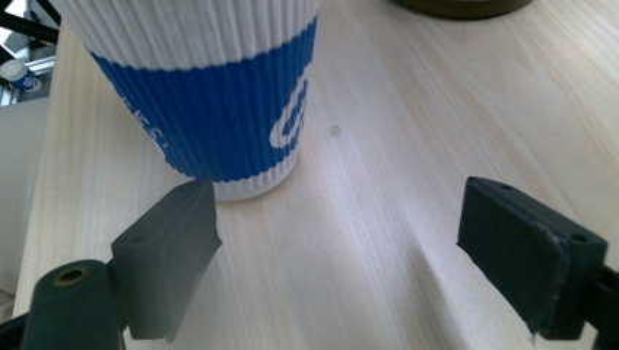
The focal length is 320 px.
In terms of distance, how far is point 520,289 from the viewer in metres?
0.073

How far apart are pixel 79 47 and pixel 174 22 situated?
0.617ft

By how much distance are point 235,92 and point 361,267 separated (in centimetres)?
8.2

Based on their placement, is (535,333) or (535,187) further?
(535,187)

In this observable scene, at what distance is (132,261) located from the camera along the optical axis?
6.2cm

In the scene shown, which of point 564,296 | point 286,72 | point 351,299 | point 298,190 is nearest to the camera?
point 564,296

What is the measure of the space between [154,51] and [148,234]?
42 mm

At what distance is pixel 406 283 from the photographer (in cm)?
12.2

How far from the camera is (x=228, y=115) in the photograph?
0.308ft

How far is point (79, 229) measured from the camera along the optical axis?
0.467 ft

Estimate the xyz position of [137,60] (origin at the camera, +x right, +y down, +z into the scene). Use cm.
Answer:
(-4.1, -2.7, 7.6)

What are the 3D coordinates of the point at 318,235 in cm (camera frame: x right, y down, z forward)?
(0.4, 2.6, 13.4)

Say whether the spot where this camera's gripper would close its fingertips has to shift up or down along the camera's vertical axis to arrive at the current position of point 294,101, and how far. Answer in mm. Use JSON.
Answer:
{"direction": "up", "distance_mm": 31}

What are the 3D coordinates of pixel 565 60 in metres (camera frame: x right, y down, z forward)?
(0.136, -0.060, 0.167)

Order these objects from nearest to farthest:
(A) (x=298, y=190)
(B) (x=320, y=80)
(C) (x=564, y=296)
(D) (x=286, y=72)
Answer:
(C) (x=564, y=296), (D) (x=286, y=72), (A) (x=298, y=190), (B) (x=320, y=80)

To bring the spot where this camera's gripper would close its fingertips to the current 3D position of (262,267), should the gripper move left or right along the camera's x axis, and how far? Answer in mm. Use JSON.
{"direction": "left", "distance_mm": 28}

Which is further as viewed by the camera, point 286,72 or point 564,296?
point 286,72

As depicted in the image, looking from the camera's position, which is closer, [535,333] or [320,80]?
[535,333]

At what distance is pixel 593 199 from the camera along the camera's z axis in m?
0.132

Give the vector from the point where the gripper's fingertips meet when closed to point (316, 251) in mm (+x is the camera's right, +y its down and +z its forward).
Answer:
(-6, 25, 18)

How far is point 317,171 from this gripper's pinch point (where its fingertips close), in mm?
37

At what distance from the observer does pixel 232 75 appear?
0.082m

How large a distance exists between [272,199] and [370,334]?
67 mm

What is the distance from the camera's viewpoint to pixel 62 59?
199mm

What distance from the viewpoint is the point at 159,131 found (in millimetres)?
101

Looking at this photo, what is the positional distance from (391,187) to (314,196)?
3.5 cm

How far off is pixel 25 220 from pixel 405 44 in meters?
0.317
